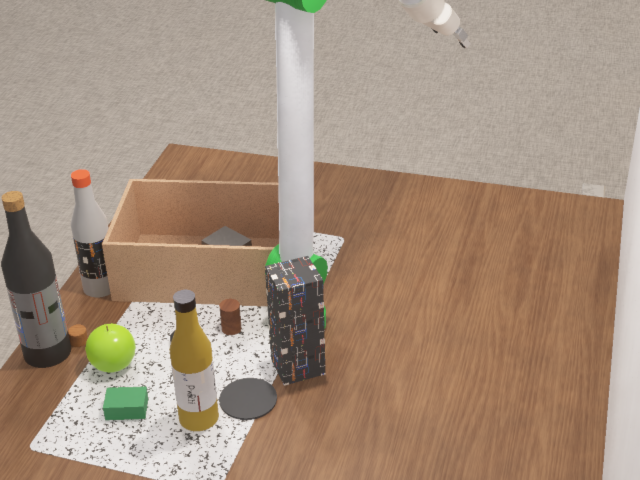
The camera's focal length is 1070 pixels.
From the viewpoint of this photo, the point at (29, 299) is 5.3 ft away.
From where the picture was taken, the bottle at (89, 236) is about 5.8 ft away.
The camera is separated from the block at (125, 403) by 5.2 ft.
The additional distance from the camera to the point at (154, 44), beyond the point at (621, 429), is 10.1 ft.
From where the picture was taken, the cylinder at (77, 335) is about 5.7 ft away.
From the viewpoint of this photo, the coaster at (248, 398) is 5.3 ft away.
